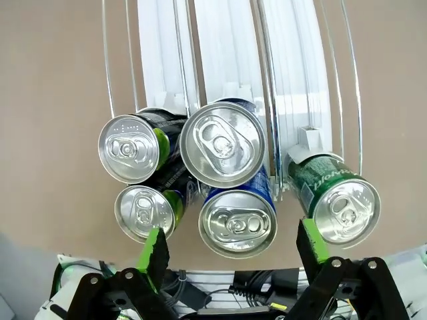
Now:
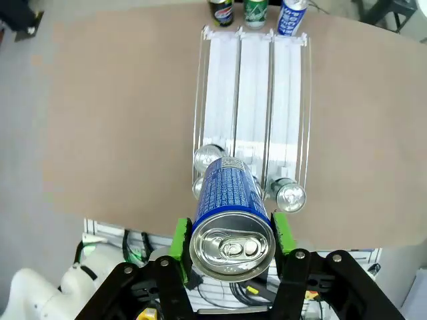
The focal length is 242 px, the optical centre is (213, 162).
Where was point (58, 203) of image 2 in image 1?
[10, 231]
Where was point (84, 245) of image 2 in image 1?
[62, 267]
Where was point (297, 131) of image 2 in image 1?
[321, 57]
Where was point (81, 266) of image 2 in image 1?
[51, 305]
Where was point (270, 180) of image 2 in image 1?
[286, 158]
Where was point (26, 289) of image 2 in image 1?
out of view
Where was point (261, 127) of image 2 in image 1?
[251, 61]
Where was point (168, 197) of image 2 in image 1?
hidden
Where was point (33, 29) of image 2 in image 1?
out of view
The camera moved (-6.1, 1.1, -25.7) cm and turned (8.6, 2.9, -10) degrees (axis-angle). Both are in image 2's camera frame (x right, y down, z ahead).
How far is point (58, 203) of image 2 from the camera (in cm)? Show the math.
Match in image 1: (10, 231)
Lens distortion: too large to triangulate
Depth by eye: about 62.1 cm
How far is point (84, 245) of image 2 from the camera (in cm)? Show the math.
Match in image 1: (62, 267)
Lens distortion: too large to triangulate
Depth by eye: about 76.2 cm
